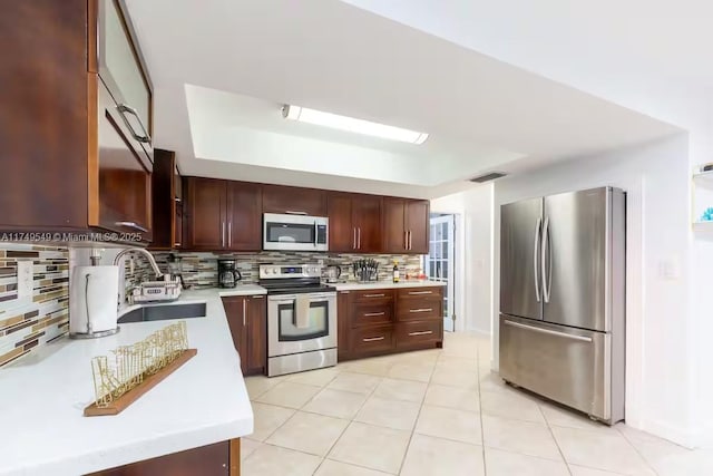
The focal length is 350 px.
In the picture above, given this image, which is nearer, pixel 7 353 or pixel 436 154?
pixel 7 353

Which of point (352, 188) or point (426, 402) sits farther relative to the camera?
point (352, 188)

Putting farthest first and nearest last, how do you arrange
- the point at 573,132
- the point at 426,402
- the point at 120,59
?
the point at 426,402
the point at 573,132
the point at 120,59

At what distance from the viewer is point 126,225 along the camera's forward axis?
1.08m

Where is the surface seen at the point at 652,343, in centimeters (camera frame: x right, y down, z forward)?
(202, 72, 237)

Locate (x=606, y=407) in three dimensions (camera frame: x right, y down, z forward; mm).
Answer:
(1737, 1176, 2410)

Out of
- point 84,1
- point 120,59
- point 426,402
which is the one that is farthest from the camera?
point 426,402

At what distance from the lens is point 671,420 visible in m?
2.25

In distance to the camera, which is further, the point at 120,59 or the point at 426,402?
the point at 426,402

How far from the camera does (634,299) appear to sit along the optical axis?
2467 mm

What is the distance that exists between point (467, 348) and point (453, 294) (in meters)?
1.16

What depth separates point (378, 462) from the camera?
2.04m

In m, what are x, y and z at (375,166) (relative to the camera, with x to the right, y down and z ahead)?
(0.20, -0.74, 3.62)

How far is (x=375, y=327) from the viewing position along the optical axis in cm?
405

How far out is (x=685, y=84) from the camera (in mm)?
2162

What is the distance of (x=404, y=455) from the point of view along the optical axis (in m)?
2.11

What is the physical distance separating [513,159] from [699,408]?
6.71 feet

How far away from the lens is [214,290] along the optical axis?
3.50m

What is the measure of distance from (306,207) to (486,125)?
91.2 inches

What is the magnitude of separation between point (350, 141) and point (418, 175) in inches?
36.1

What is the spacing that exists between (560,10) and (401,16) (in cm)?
82

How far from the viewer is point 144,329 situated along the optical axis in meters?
1.75

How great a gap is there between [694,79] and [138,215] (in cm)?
317
